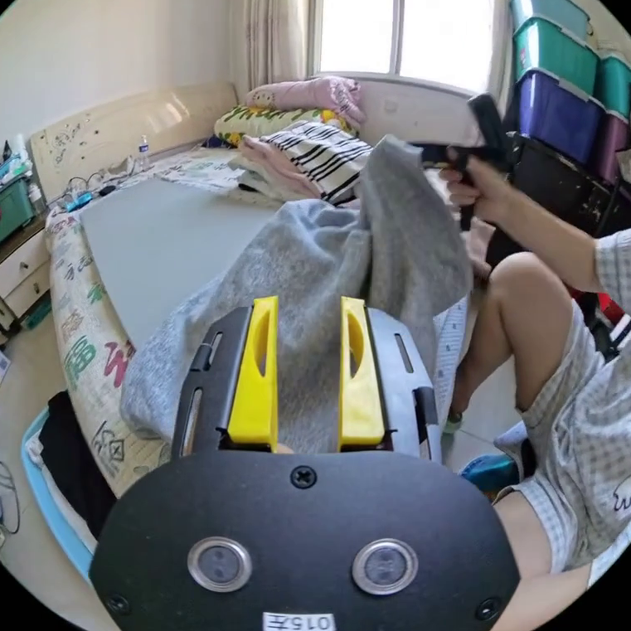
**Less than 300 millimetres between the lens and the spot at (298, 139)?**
No

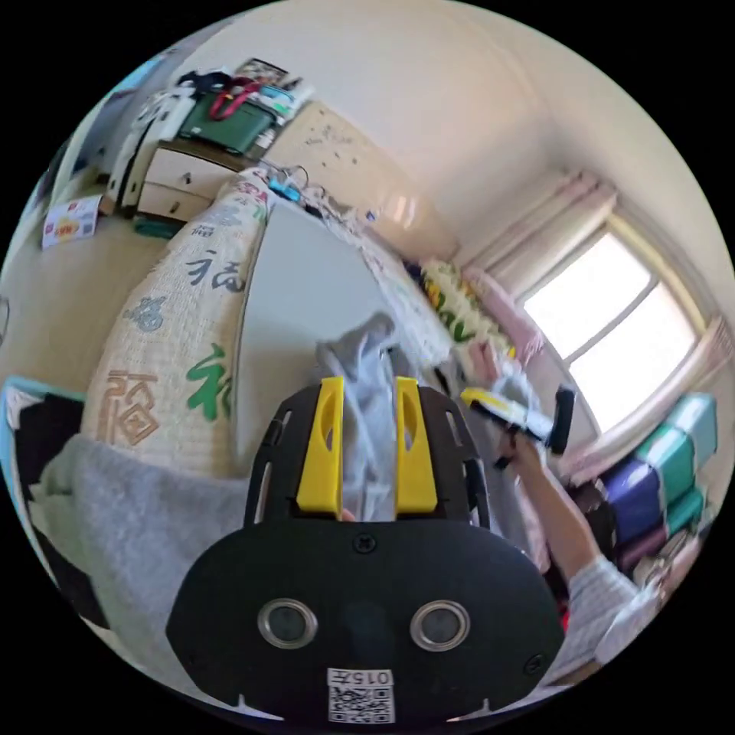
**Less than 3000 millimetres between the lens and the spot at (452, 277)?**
Yes

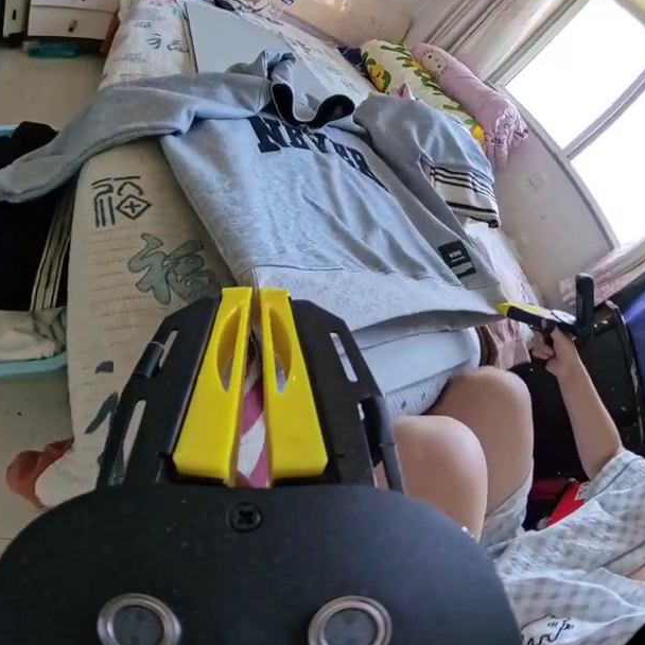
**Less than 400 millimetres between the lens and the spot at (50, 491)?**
Yes

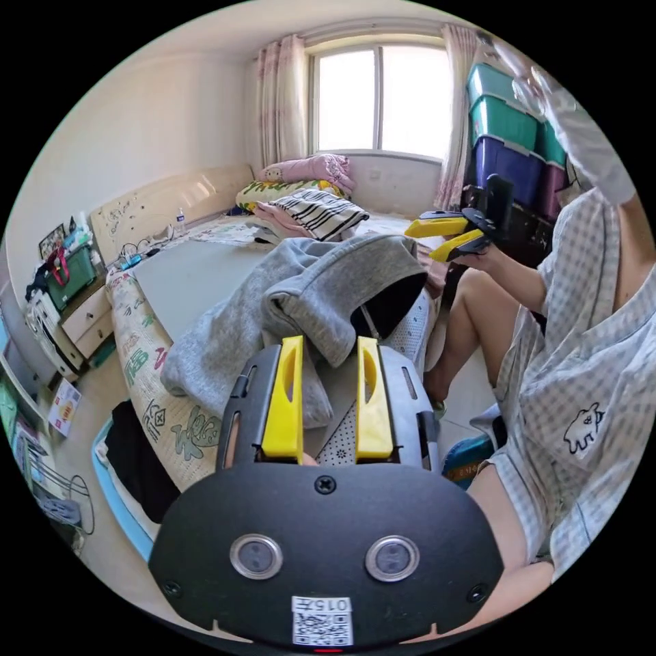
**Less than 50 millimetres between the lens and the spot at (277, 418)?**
No

